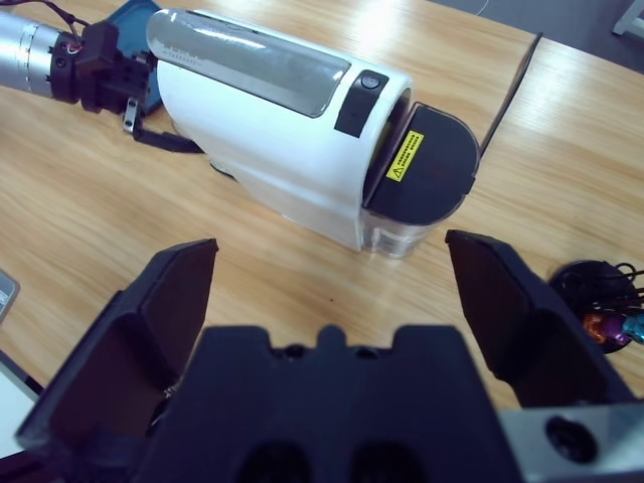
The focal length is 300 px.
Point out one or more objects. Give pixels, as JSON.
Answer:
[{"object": "dark water tank", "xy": [423, 160]}]

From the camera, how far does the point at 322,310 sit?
0.39 metres

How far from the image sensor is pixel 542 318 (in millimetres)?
72

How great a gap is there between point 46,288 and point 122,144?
0.25 m

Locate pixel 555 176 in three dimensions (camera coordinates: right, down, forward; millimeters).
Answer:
(300, -105, 395)

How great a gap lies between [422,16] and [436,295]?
0.45 meters

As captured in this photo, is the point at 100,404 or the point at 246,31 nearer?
the point at 100,404

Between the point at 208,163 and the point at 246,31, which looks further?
the point at 208,163

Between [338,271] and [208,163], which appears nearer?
[338,271]

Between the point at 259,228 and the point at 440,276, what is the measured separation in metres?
0.26

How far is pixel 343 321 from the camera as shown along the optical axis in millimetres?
387

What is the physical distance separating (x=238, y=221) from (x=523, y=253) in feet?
1.26

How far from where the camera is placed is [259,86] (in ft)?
0.71

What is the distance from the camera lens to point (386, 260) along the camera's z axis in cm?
39.8

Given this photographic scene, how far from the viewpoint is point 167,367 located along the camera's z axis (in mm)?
82

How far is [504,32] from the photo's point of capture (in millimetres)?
449

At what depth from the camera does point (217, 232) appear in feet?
1.42

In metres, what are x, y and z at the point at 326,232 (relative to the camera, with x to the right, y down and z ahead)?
(-0.005, -0.029, 0.386)
